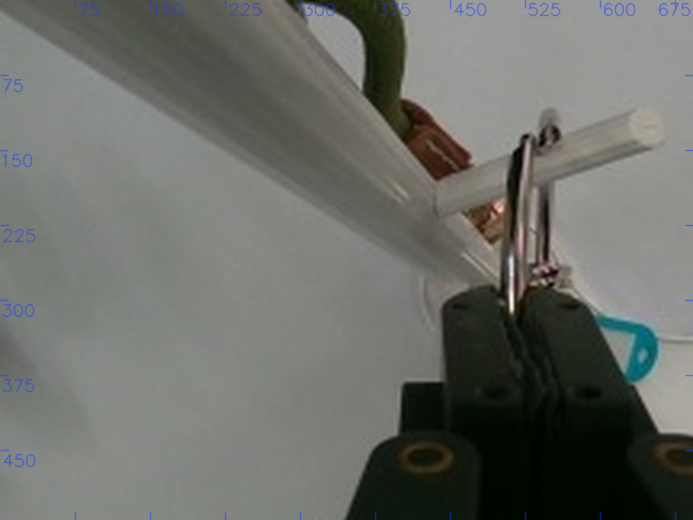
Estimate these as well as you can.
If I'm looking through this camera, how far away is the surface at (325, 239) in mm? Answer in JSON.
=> {"estimate_mm": 311}
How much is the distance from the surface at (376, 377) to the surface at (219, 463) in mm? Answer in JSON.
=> {"estimate_mm": 82}
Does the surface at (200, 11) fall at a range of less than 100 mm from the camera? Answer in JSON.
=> {"estimate": true}
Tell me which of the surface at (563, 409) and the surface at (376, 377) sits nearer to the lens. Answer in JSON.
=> {"estimate": "surface at (563, 409)"}
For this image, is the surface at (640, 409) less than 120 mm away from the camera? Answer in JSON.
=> {"estimate": true}
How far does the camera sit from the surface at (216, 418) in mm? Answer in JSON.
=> {"estimate_mm": 317}
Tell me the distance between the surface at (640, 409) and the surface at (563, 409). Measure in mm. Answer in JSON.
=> {"estimate_mm": 11}
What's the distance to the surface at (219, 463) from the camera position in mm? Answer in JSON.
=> {"estimate_mm": 312}
